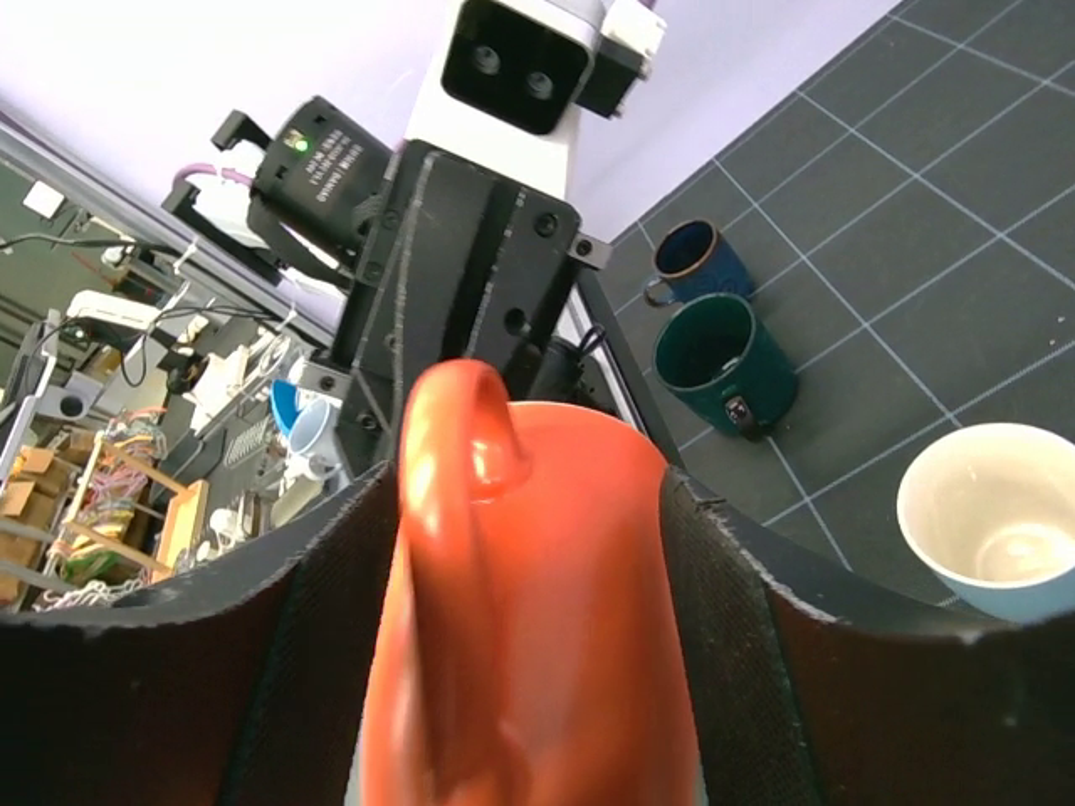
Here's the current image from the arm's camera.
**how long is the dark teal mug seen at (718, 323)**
115 mm

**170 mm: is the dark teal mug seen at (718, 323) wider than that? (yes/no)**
No

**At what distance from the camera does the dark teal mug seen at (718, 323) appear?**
533 mm

